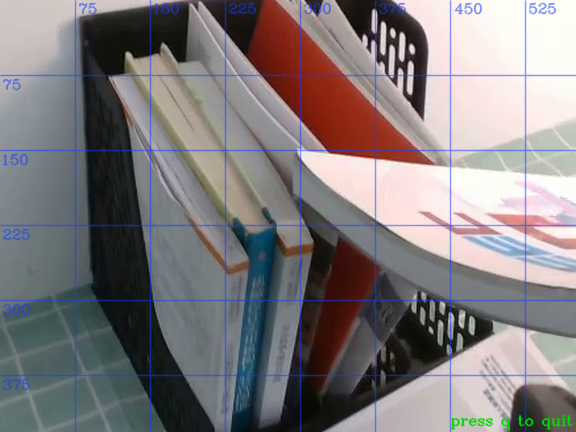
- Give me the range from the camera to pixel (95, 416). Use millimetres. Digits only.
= 663
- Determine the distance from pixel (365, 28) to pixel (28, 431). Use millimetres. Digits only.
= 428
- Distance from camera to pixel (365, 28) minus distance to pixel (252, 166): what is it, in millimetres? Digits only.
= 180
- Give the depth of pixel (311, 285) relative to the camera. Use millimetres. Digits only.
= 510
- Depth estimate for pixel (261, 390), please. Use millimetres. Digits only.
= 546
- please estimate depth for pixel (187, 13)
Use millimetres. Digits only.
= 591
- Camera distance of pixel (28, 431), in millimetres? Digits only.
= 647
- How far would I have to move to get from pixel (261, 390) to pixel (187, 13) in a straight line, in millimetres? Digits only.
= 277
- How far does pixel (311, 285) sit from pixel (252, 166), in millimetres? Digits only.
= 88
